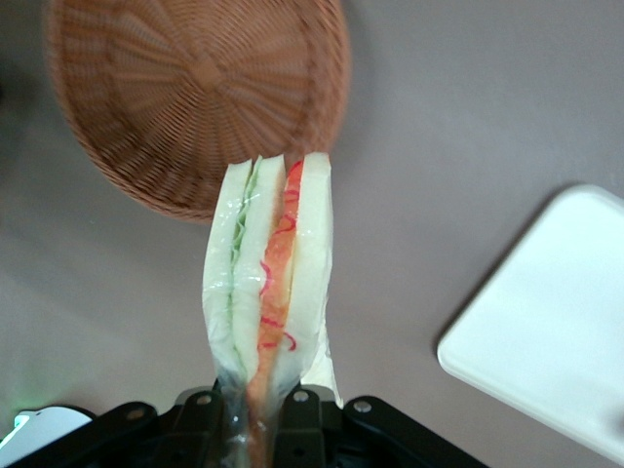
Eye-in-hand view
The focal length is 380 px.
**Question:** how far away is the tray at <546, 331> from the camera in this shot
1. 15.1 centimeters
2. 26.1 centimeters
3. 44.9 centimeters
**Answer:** 3

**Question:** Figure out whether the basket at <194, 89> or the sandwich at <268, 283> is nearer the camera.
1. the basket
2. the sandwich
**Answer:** 2

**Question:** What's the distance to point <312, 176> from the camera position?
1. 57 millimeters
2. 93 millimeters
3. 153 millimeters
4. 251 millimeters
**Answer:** 3

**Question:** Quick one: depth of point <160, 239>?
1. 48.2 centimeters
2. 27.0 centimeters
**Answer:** 1

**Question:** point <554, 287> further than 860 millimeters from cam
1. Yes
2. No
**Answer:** 2

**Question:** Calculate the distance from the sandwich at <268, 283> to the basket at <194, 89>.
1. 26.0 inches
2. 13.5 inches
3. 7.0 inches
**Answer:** 2

